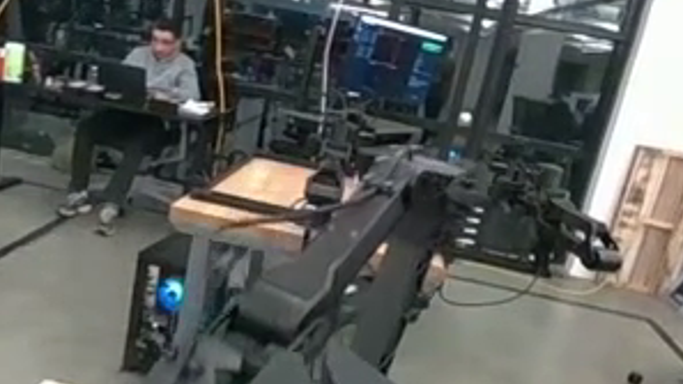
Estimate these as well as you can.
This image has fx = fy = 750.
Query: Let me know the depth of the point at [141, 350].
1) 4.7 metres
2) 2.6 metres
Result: 2
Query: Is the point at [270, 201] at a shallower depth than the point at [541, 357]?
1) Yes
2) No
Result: 1
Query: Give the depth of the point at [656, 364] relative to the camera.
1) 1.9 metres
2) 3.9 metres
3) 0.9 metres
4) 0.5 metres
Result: 2
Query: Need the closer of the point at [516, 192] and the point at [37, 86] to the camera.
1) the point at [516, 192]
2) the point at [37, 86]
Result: 1
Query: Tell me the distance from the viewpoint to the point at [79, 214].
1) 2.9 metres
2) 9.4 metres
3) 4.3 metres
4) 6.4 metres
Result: 3
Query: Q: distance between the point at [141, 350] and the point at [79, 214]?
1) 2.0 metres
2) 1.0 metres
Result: 1
